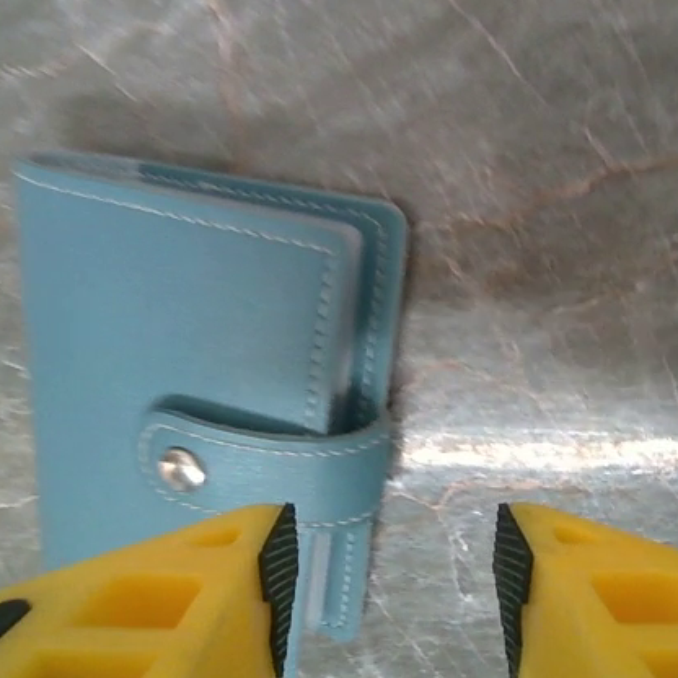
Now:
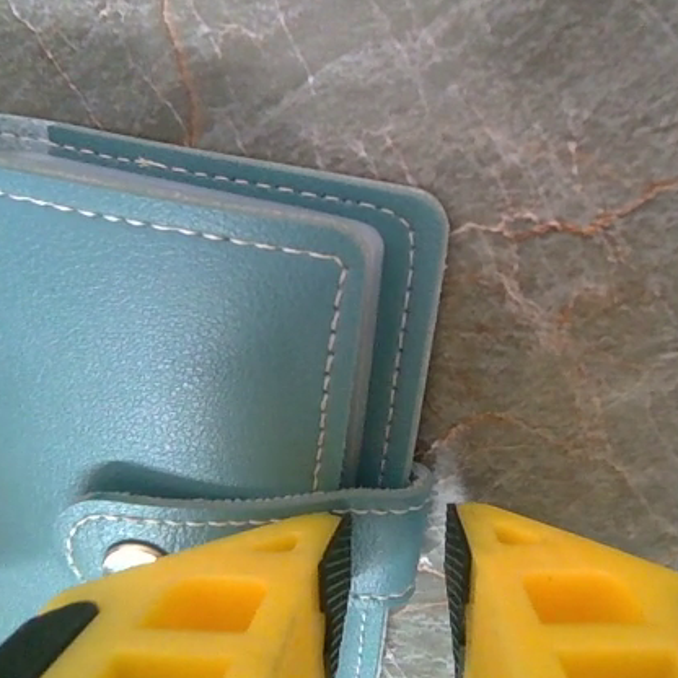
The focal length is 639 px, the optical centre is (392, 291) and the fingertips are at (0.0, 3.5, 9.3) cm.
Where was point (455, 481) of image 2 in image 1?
[420, 417]
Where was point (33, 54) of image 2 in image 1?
[132, 116]
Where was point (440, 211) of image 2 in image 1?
[401, 215]
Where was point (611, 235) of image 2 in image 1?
[517, 228]
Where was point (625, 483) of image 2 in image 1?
[538, 408]
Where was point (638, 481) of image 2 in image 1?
[547, 406]
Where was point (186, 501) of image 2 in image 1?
[218, 425]
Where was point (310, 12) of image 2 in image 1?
[321, 88]
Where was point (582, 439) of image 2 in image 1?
[508, 376]
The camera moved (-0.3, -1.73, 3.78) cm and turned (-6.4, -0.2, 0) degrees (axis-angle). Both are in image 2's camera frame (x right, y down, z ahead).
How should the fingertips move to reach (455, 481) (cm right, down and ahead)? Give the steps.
Same point in image 1: (420, 417)
Lens distortion: small
With the camera's turn undone = (420, 417) rotated by (6.4, 0.2, 0) degrees = (422, 344)
Disparity in y = 344 - 481 = -137 px
Pixels from centre = 344 - 291 = 53 px
Depth = (focal length * move down - pixels from centre * move ahead) / disparity = (639 * (-1.73) - 53 * 3.78) / (-137) = (-1105.47 - 200.34) / (-137) = -1305.81 / (-137) = 9.5 cm
Right of the camera = (x - centre x) * depth / focal length = (455 - 392) * 9.5 / 639 = 0.9 cm
Down from the camera = (y - centre y) * depth / focal length = (481 - 291) * 9.5 / 639 = 2.8 cm
Offset = (right, down, depth) - fingertips = (0.9, 2.8, 9.5) - (0.0, 3.5, 9.3) = (0.9, -0.7, 0.2) cm
Between the fingers? yes
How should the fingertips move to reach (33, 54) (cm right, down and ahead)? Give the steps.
Same point in image 1: (132, 116)
Lens distortion: small
With the camera's turn undone = (132, 116) rotated by (6.4, 0.2, 0) degrees = (125, 37)
Disparity in x = 125 - 33 = 92 px
Pixels from centre = 125 - 392 = -267 px
Depth = (focal length * move right - pixels from centre * move ahead) / disparity = (639 * (-0.3) - (-267) * 3.78) / 92 = (-191.7 - (-1009.26)) / 92 = 817.56 / 92 = 8.9 cm
Right of the camera = (x - centre x) * depth / focal length = (33 - 392) * 8.9 / 639 = -5.0 cm
Down from the camera = (y - centre y) * depth / focal length = (54 - 291) * 8.9 / 639 = -3.3 cm
Offset = (right, down, depth) - fingertips = (-5.0, -3.3, 8.9) - (0.0, 3.5, 9.3) = (-5.0, -6.8, -0.4) cm
Between the fingers? no
